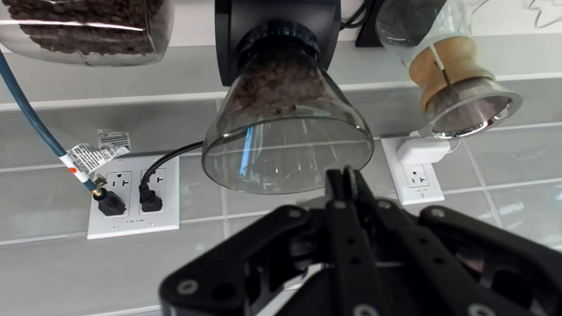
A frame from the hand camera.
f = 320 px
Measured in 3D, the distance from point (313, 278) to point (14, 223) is 49 cm.
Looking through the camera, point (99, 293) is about 40 cm away.
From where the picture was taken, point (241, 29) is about 27 cm away.
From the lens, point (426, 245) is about 9 cm away.
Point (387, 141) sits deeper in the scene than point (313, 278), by 44 cm.
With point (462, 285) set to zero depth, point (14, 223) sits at 35 cm.
